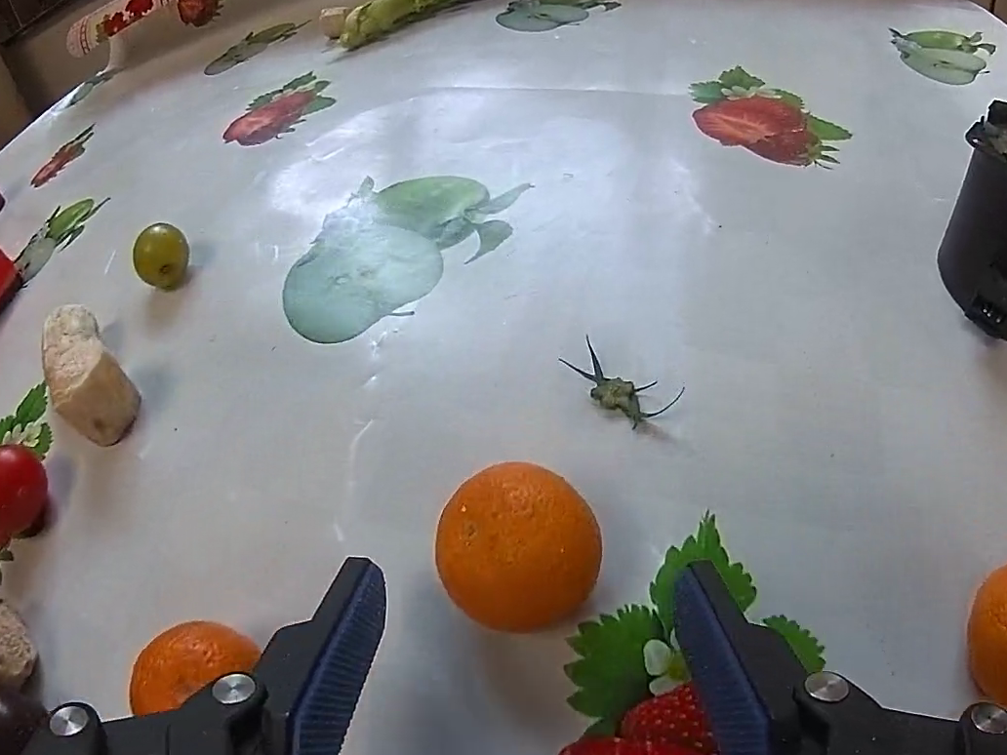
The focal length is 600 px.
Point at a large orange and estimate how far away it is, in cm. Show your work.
Position in the image: (518, 542)
Edge pixels: (458, 489), (576, 607)
Span in pixels = √((576 - 458)² + (607 - 489)²) = 167 px
Actual span ≈ 3.3 cm
Depth = focal length × actual span / span in pixels = 600 × 3.3 / 167 = 11.9 cm
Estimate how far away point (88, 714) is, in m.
0.061
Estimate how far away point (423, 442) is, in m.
0.161
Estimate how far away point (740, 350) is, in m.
0.165
